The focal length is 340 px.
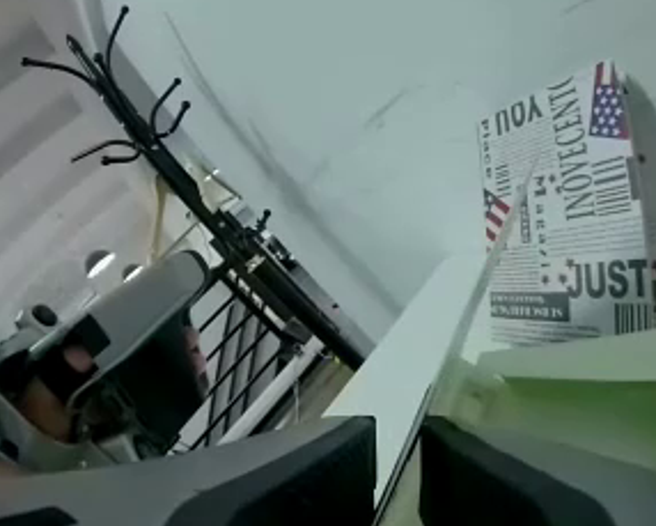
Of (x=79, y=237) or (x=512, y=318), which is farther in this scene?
(x=79, y=237)

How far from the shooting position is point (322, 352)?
102.12 inches

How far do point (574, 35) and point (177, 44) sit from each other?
0.978 m

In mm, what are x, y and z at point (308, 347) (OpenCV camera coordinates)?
(-157, 647, 2654)

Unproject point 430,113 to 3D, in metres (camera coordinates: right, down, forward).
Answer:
(0.135, -0.205, 0.436)

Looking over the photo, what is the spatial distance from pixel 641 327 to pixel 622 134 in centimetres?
15.6

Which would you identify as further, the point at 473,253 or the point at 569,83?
the point at 473,253

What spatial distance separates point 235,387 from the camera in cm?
267.9

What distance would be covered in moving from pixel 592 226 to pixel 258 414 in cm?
256.0

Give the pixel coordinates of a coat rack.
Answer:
(168, 129)

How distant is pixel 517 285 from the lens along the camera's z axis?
31.3cm

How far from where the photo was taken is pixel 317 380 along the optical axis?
236.8 centimetres

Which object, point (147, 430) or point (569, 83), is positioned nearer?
point (147, 430)

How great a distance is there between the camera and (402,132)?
50.1 cm

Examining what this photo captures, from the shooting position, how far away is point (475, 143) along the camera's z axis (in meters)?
0.412

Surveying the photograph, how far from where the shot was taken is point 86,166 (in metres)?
4.857

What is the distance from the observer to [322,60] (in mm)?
515

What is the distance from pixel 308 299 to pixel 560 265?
0.736 meters
